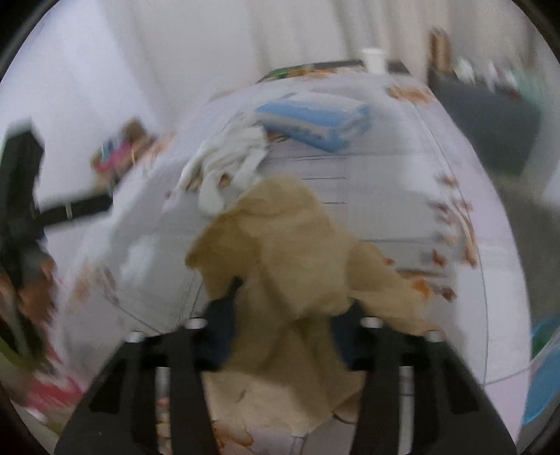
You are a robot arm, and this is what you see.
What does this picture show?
Dark gripper fingers reach toward a crumpled tan item on a pale, patterned surface, with a white crumpled item and a blue-and-white packet behind it.

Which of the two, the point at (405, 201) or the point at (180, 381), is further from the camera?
point at (405, 201)

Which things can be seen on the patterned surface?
Crumpled tan item, white crumpled item, blue-and-white packet

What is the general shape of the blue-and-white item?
Roughly rectangular

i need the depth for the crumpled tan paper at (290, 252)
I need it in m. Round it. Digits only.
0.10

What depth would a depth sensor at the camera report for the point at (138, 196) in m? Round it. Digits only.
0.26

